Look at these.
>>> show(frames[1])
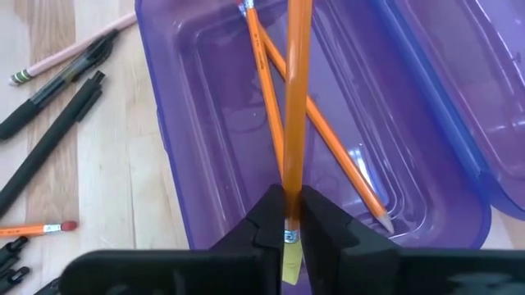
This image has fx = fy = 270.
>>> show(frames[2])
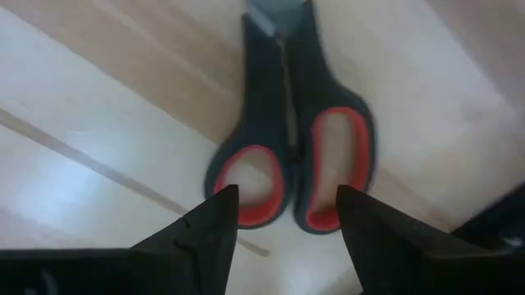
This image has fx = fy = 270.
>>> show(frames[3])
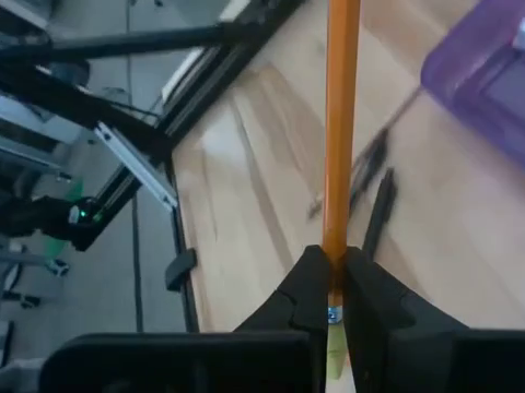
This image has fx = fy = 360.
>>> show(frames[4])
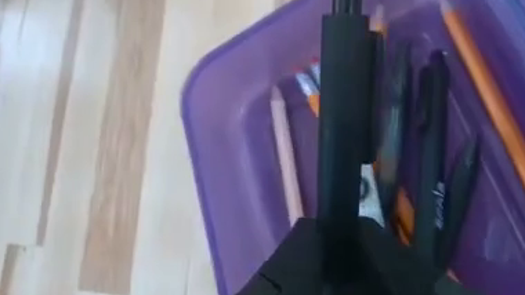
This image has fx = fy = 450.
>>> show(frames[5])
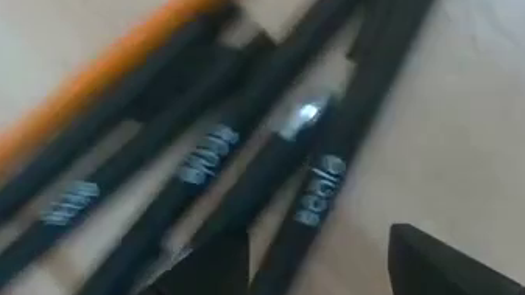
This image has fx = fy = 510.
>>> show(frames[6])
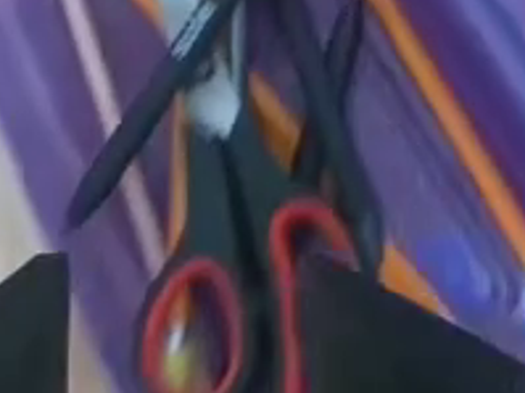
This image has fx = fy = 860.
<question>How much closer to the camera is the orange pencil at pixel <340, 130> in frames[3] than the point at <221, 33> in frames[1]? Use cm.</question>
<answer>11.5 centimeters</answer>
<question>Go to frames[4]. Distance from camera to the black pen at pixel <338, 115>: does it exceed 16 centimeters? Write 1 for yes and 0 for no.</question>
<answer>0</answer>
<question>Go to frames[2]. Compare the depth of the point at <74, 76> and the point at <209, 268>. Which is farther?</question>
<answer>The point at <74, 76></answer>
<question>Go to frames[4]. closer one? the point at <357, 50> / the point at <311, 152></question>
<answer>The point at <357, 50></answer>
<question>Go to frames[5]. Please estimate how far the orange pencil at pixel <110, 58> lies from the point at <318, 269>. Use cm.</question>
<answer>8.4 centimeters</answer>
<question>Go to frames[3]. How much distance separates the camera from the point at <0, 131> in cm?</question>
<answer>381.6 centimeters</answer>
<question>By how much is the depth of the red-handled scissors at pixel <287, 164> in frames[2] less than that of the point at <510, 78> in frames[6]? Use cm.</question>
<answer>13.3 centimeters</answer>
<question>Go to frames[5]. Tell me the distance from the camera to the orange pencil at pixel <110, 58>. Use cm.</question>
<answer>14.7 centimeters</answer>
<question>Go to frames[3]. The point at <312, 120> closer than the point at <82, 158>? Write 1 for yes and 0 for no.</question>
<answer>1</answer>
